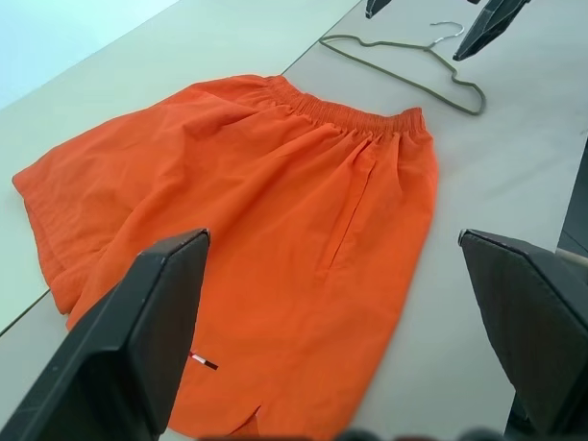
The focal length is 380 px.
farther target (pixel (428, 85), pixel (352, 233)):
pixel (428, 85)
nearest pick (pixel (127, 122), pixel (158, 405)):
pixel (158, 405)
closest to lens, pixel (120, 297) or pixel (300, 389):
pixel (120, 297)
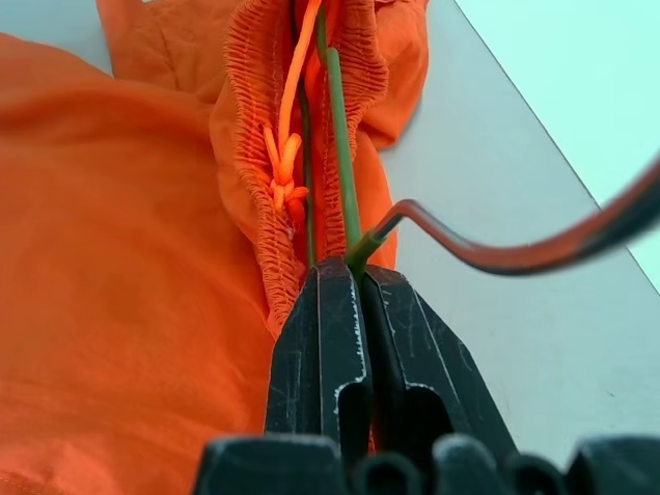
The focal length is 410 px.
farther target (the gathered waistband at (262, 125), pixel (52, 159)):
pixel (52, 159)
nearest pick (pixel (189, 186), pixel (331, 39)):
pixel (331, 39)
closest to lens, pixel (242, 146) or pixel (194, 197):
pixel (242, 146)
